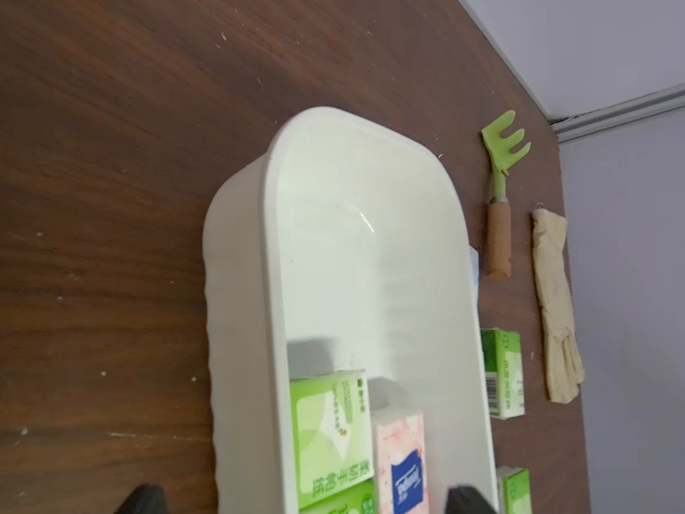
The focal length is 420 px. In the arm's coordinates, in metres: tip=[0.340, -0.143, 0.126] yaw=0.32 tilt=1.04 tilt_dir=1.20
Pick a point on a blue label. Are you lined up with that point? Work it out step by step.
Blue label: at (410, 472)
Where the gripper would land if lowered straight down: (114, 438)
Offset right in the picture ≈ 0.156 m
Offset up in the picture ≈ -0.031 m
Picture right, in the arm's axes = (cos(yaw), sin(yaw)) = (cos(0.32), sin(0.32)) = (0.949, 0.315)
Picture up, in the arm's axes = (-sin(yaw), cos(yaw)) = (-0.315, 0.949)
Move = offset right × picture right + offset up × picture up = 0.156 × (0.949, 0.315) + (-0.031) × (-0.315, 0.949) = (0.158, 0.020) m
Goal = tip + move = (0.340, -0.143) + (0.158, 0.020) = (0.498, -0.123) m
Length of the move = √(0.158² + 0.020²) = 0.159 m
Lined up (within 0.02 m)? 0.159 ≥ 0.02, so no
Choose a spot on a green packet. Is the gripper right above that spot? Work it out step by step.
Green packet: at (501, 344)
Where the gripper would land if lowered straight down: (114, 438)
Offset right in the picture ≈ 0.328 m
Offset up in the picture ≈ 0.042 m
Picture right, in the arm's axes = (cos(yaw), sin(yaw)) = (cos(0.32), sin(0.32)) = (0.949, 0.315)
Picture up, in the arm's axes = (-sin(yaw), cos(yaw)) = (-0.315, 0.949)
Move = offset right × picture right + offset up × picture up = 0.328 × (0.949, 0.315) + 0.042 × (-0.315, 0.949) = (0.298, 0.143) m
Goal = tip + move = (0.340, -0.143) + (0.298, 0.143) = (0.638, 0.000) m
Length of the move = √(0.298² + 0.143²) = 0.331 m
Lined up (within 0.02 m)? 0.331 ≥ 0.02, so no
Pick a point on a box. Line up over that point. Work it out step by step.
Box: at (330, 401)
Where the gripper would land if lowered straight down: (114, 438)
Offset right in the picture ≈ 0.088 m
Offset up in the picture ≈ 0.009 m
Picture right, in the arm's axes = (cos(yaw), sin(yaw)) = (cos(0.32), sin(0.32)) = (0.949, 0.315)
Picture up, in the arm's axes = (-sin(yaw), cos(yaw)) = (-0.315, 0.949)
Move = offset right × picture right + offset up × picture up = 0.088 × (0.949, 0.315) + 0.009 × (-0.315, 0.949) = (0.081, 0.036) m
Goal = tip + move = (0.340, -0.143) + (0.081, 0.036) = (0.421, -0.107) m
Length of the move = √(0.081² + 0.036²) = 0.089 m
Lined up before moving (within 0.02 m)? 0.089 ≥ 0.02, so no
